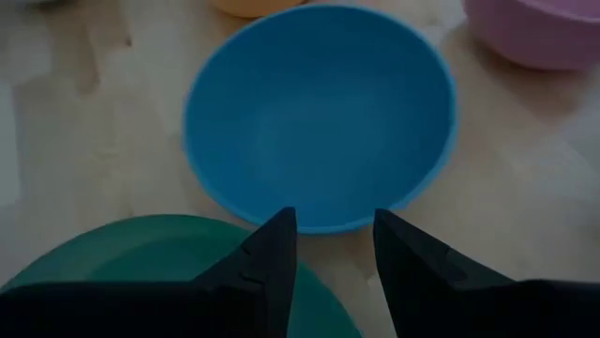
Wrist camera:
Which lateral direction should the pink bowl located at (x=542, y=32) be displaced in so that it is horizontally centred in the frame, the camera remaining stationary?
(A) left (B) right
A
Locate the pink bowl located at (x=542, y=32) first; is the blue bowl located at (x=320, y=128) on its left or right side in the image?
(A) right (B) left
B
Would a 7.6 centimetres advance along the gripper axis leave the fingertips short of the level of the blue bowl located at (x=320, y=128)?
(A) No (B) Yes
B
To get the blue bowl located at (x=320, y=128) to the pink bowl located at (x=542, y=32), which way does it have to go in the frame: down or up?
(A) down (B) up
B
